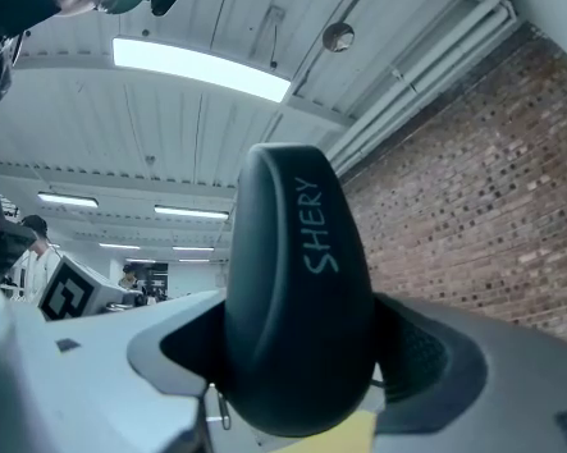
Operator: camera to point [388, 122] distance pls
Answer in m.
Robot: Around 1.469 meters
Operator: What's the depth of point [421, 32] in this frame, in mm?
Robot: Around 861 millimeters
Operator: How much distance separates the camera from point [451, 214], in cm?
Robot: Around 118.4 centimeters
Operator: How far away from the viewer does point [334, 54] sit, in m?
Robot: Around 1.165 meters
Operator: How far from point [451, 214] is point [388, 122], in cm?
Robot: Around 99.6 centimeters
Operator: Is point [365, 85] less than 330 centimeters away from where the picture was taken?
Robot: Yep
